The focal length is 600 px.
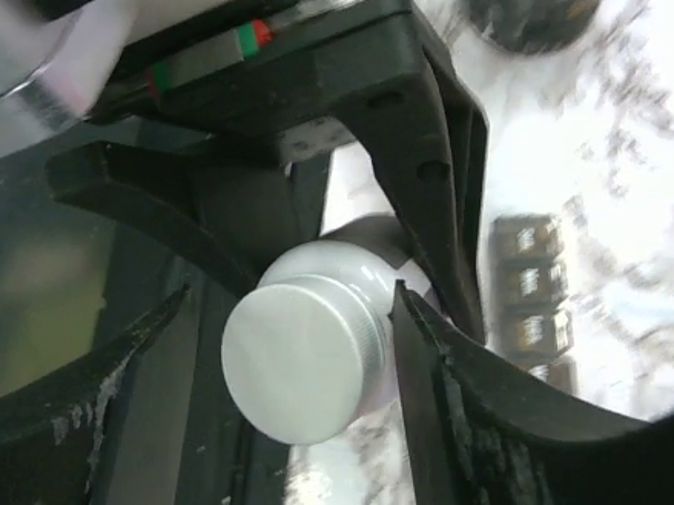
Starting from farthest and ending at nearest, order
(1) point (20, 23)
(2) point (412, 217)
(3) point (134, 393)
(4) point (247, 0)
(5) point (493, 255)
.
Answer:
(5) point (493, 255) → (2) point (412, 217) → (4) point (247, 0) → (3) point (134, 393) → (1) point (20, 23)

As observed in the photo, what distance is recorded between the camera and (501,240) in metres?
0.380

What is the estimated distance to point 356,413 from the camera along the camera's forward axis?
0.450 ft

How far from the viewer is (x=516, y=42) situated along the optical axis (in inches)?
16.13

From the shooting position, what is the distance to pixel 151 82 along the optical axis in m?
0.133

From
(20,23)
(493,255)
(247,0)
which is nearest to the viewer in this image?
(20,23)

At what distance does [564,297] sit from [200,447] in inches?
9.94

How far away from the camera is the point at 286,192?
221 mm

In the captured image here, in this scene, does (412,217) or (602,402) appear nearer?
(412,217)

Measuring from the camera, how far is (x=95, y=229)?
1.510ft

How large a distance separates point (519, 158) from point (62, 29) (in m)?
0.366

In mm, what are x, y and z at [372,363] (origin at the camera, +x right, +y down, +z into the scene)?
(8, 24, 134)

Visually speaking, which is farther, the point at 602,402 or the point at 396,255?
the point at 602,402

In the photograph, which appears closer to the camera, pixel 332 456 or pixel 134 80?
pixel 134 80

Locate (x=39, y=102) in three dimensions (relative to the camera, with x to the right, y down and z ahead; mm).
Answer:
(-43, -21, 84)

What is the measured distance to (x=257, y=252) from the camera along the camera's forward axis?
188mm

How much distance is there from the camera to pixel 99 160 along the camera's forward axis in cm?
13.8

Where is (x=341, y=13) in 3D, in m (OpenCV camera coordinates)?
(0.001, -0.047, 0.116)

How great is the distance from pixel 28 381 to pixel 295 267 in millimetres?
369

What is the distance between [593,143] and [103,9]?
1.226 feet

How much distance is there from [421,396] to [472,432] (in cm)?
3.8

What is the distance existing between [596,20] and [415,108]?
14.44 inches

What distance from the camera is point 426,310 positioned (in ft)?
0.416
